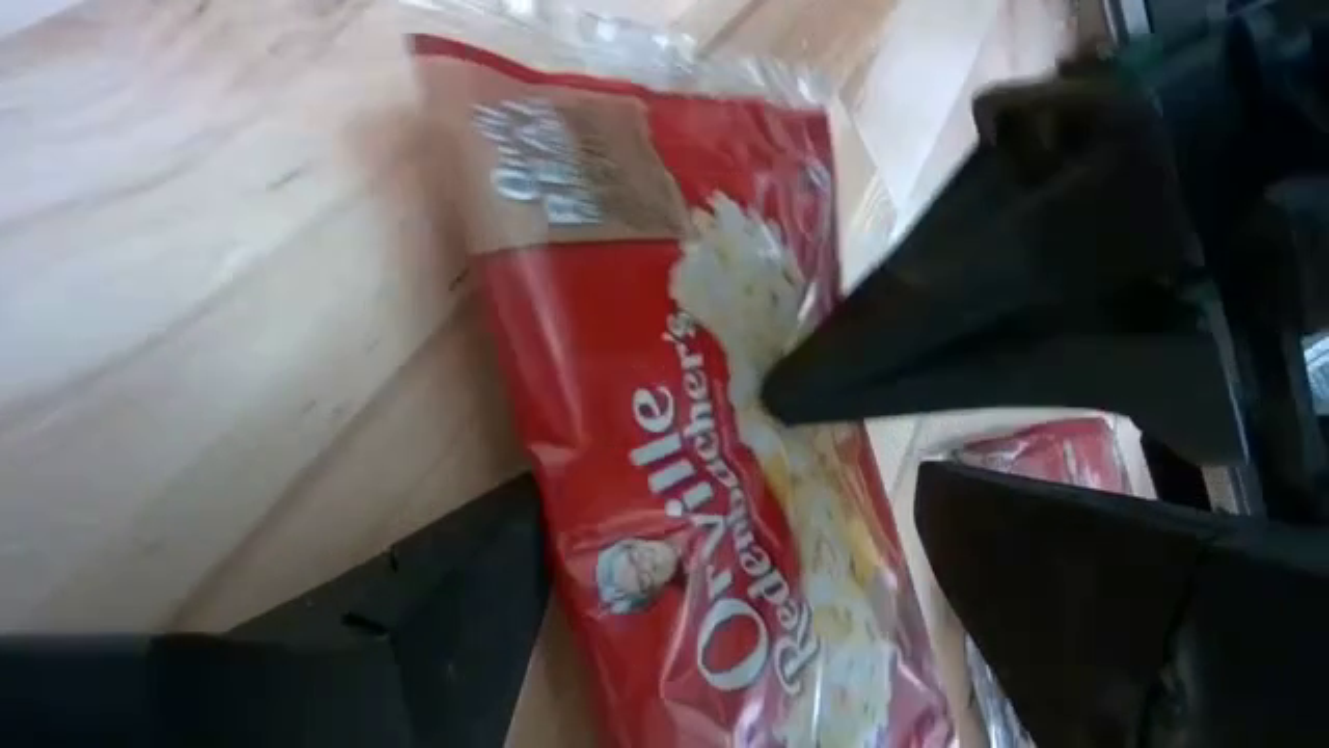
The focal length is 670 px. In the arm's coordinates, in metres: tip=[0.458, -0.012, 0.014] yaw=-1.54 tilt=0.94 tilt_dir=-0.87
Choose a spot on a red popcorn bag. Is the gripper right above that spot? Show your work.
Red popcorn bag: pixel (686, 416)
Spot straight below the gripper: (719, 499)
Error right in the image ≈ -0.009 m
Error up in the image ≈ 0.013 m
Image right, in the arm's axes = (cos(yaw), sin(yaw)) = (cos(-1.54), sin(-1.54)) = (0.031, -1.000)
Image up, in the arm's axes = (-sin(yaw), cos(yaw)) = (1.000, 0.031)
Move = error right × image right + error up × image up = -0.009 × (0.031, -1.000) + 0.013 × (1.000, 0.031) = (0.013, 0.009) m
New position = tip + move = (0.458, -0.012) + (0.013, 0.009) = (0.471, -0.003) m
Distance to move = √(0.013² + 0.009²) = 0.016 m
Lined up (within 0.02 m)? 0.016 < 0.02, so yes
